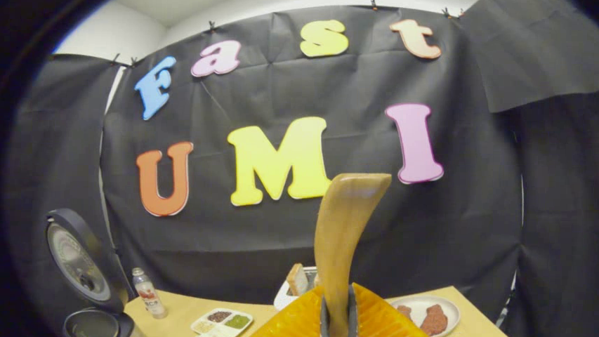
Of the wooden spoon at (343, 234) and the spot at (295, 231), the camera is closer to the wooden spoon at (343, 234).
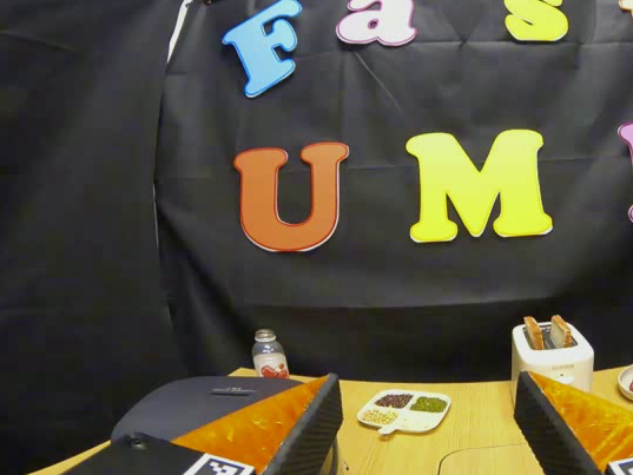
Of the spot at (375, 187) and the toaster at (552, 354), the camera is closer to the toaster at (552, 354).
